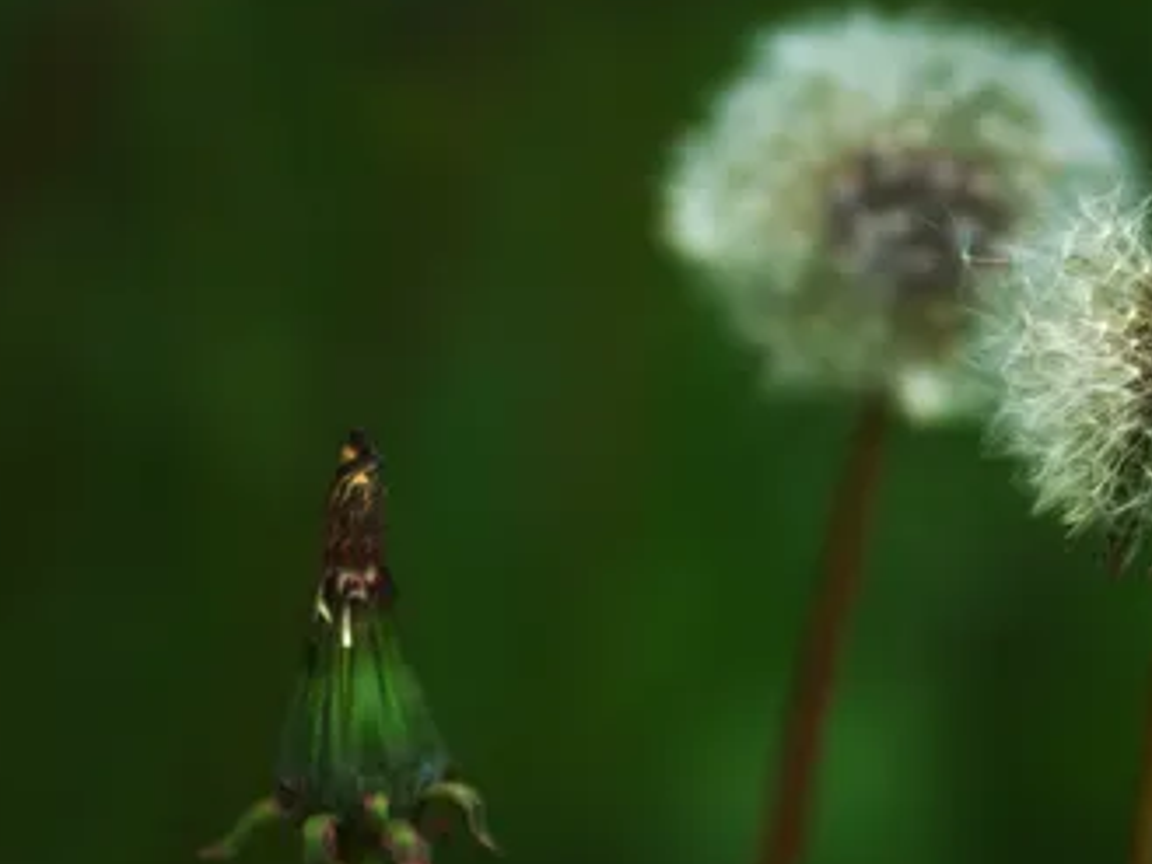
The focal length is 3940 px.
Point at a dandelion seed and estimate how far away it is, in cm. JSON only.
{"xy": [880, 194], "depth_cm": 38.6}
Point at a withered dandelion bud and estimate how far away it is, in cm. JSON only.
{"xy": [358, 708], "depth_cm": 28.3}
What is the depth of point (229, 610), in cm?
49.3
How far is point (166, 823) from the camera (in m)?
0.47
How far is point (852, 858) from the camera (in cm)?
47.3
